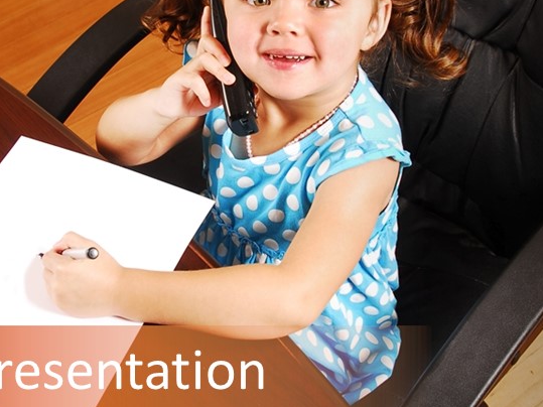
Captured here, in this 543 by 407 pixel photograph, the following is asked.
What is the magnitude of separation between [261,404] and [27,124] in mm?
408

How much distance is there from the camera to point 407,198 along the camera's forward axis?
1.42 meters

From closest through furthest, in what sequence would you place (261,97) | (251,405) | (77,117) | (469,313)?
(251,405), (469,313), (261,97), (77,117)

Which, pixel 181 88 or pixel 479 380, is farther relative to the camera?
pixel 181 88

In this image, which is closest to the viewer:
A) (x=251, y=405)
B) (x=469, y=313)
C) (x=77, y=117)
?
(x=251, y=405)

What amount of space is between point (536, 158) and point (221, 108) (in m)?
0.39

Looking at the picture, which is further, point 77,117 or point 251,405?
point 77,117

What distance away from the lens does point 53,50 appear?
223 cm

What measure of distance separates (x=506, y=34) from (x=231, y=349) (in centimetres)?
58

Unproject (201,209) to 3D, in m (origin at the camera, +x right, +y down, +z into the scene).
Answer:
(-0.07, 0.01, 1.00)

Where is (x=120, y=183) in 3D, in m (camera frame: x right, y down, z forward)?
(-0.15, -0.02, 1.01)

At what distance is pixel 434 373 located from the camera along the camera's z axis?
0.96m

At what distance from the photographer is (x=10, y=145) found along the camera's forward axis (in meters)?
1.03

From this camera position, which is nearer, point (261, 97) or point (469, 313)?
point (469, 313)

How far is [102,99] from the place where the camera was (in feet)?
7.04

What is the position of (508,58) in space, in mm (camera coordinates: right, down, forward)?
(292, -179, 1264)

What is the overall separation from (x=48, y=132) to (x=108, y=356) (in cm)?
29

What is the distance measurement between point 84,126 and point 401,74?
94 cm

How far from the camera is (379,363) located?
48.4 inches

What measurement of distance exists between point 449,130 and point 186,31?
369mm

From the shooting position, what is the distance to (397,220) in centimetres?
138

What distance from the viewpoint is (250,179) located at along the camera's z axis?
1.22 meters

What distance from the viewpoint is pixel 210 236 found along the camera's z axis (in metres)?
1.29
